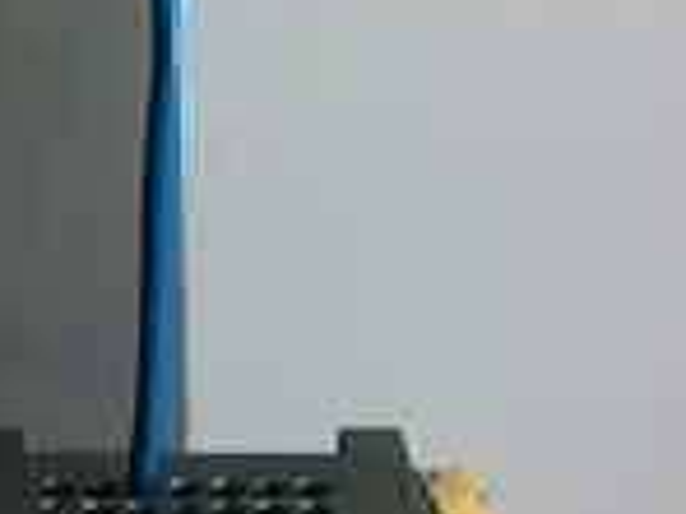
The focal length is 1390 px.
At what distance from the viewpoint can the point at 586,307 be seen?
1.109m

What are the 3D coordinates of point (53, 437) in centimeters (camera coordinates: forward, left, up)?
(27.5, 5.8, -3.6)

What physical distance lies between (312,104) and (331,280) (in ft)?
0.447

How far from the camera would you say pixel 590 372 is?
3.751 ft

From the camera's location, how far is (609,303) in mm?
1115

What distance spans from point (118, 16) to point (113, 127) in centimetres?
2.0

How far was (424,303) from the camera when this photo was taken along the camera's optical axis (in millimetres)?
1028

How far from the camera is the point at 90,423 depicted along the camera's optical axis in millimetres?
276

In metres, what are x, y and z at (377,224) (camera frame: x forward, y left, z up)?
(0.978, -0.024, 0.022)

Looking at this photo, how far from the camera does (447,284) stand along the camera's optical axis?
3.358ft

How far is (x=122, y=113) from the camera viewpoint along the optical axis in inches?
9.85

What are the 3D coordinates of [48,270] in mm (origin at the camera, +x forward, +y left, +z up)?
(259, 55, -2)

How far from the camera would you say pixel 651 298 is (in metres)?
1.127

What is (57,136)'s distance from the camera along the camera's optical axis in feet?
0.815

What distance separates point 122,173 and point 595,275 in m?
0.873
